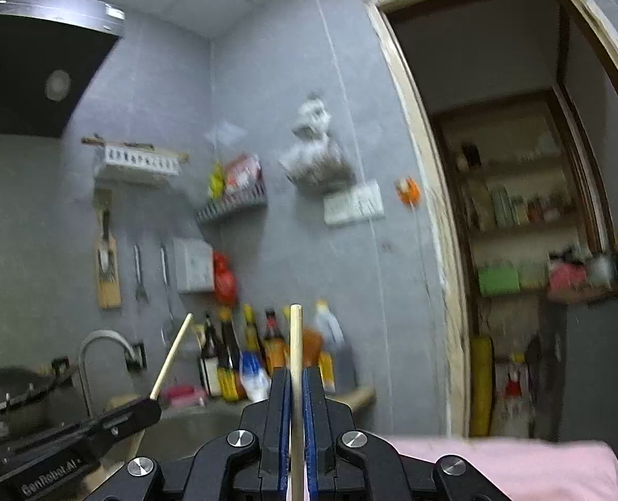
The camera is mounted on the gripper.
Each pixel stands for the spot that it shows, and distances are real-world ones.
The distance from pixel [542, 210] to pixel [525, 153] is 39 centimeters.
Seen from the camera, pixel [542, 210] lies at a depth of 160 centimeters.
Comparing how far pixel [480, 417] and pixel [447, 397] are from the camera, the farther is pixel [480, 417].
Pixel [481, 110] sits 177 centimeters from the camera.
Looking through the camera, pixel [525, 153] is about 167 centimeters away.
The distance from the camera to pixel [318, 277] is 93 centimeters.
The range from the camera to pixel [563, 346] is 82 centimeters.
